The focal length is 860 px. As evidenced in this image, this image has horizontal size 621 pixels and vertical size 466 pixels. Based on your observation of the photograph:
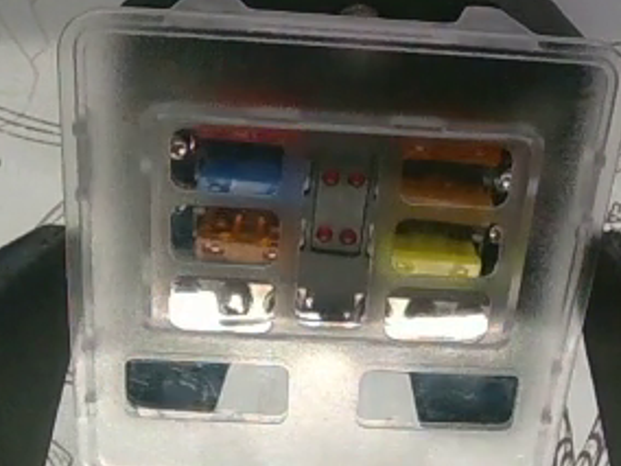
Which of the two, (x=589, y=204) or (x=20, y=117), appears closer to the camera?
(x=589, y=204)

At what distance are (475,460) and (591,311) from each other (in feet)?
0.109

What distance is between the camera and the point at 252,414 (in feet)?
0.480

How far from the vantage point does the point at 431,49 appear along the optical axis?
0.399ft

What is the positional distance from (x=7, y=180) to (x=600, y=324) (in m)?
0.134

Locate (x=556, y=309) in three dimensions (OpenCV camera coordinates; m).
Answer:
(0.040, 0.012, 0.140)

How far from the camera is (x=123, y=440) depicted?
0.148 metres

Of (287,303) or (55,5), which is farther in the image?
(55,5)

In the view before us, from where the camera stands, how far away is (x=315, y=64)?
0.122m

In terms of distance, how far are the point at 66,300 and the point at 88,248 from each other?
0.036 ft

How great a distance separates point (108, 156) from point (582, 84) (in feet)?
0.234

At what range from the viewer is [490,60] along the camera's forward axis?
122 millimetres

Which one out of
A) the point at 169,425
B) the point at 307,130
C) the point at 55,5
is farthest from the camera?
the point at 55,5

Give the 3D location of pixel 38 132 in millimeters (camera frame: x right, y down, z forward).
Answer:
(-61, -23, 192)

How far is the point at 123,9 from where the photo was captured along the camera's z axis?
0.394ft

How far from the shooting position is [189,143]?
0.421 ft

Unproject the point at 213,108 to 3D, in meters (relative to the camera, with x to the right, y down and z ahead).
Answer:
(-0.014, -0.018, 0.125)

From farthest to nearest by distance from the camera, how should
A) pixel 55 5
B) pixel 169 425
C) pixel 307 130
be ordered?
1. pixel 55 5
2. pixel 169 425
3. pixel 307 130

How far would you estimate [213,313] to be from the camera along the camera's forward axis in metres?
0.139

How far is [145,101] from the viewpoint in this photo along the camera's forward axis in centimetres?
12.6

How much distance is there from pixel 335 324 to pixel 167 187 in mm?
35

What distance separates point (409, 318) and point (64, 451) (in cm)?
13.6

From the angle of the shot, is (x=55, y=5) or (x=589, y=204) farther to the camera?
(x=55, y=5)
